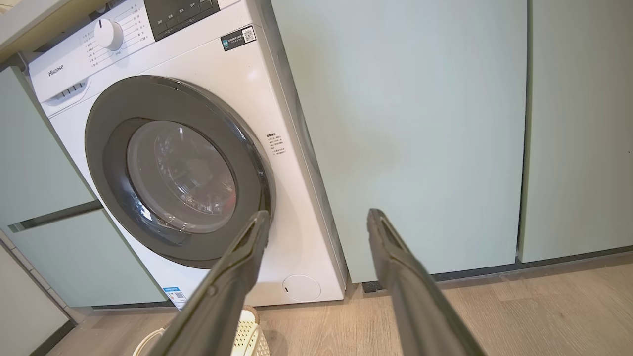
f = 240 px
As the crow flies, the spot at 241,40 to the white front-loading washing machine at 198,60 is 10.2cm.
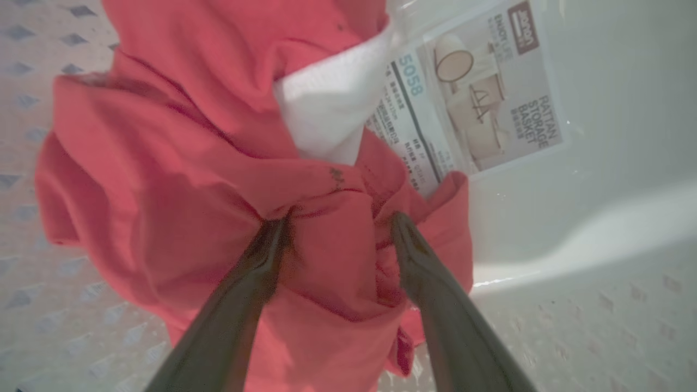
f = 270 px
As the crow flies, the label sticker at 479,98 to the spot at 592,115 is 4.5cm.
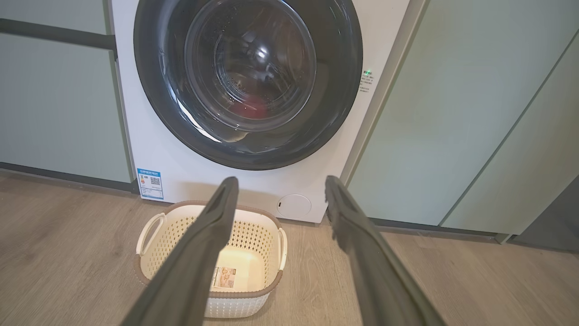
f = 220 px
As the crow flies, the washing machine door at 248,81 to the spot at 478,188 is 82.4cm.
